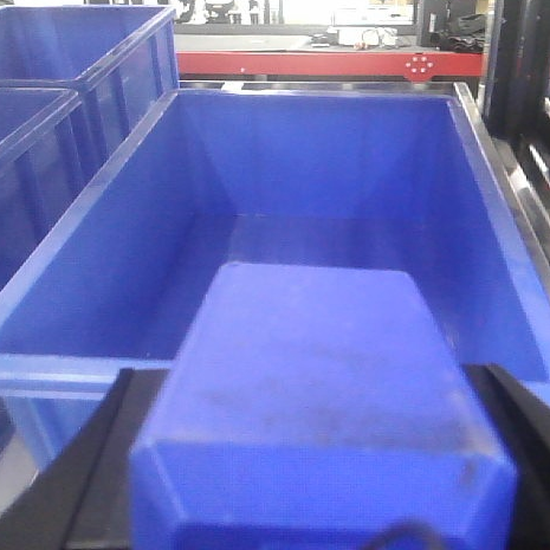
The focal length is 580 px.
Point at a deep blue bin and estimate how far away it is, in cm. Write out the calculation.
Position in the image: (315, 420)
Edges: (154, 406), (480, 406)
Size in pixels = 480 - 154 = 326 px
Actual size ≈ 4.1 cm
Distance = focal length × actual size / size in pixels = 580 × 4.1 / 326 = 7.3 cm
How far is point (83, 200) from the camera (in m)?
0.490
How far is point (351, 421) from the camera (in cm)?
7.1
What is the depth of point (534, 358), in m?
0.352
